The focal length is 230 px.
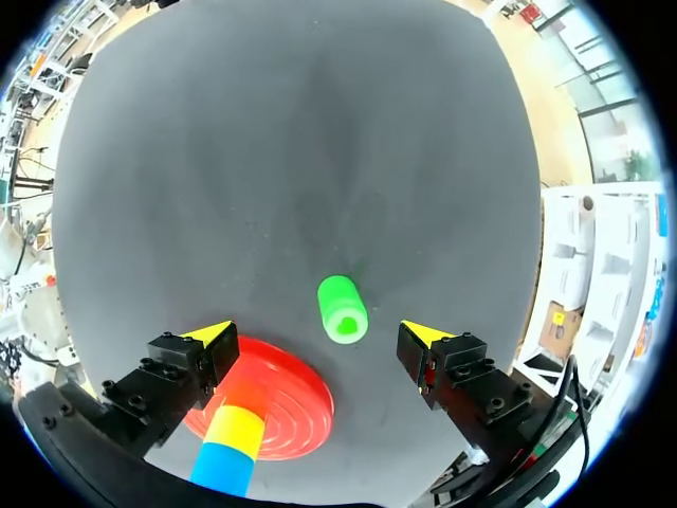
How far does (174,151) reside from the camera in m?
0.144

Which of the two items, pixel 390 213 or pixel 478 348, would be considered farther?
pixel 390 213

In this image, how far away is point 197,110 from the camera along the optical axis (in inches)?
5.53

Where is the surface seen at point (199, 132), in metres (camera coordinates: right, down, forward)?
(-0.103, -0.093, 0.143)

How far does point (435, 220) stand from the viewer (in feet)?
0.511

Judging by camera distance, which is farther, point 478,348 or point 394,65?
point 394,65

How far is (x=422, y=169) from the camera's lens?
15.1 cm

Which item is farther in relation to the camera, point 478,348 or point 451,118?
point 451,118

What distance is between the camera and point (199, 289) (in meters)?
0.157

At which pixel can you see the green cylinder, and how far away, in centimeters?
(341, 309), 11.0 centimeters

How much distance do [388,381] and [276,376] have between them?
100 millimetres

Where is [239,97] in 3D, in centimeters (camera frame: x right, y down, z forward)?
(-6.9, -12.1, 14.1)

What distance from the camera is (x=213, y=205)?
15.1 centimetres

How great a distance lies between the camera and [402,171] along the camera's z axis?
0.496 feet

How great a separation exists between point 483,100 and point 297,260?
0.235 metres

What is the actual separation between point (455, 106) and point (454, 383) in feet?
0.675

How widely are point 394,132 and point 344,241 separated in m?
0.092

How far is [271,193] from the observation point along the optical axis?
0.496 ft
